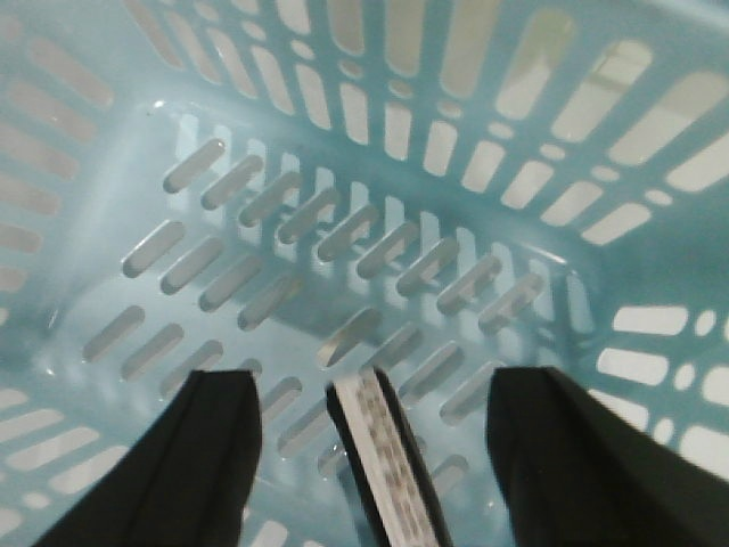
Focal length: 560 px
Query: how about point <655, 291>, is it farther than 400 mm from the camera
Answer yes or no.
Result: No.
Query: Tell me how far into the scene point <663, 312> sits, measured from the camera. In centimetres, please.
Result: 21.4
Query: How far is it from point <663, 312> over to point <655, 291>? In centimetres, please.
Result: 1.2
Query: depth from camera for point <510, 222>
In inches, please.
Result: 10.6
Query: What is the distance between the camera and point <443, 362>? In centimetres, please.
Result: 27.3
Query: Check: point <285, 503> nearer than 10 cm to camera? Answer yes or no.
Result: No.
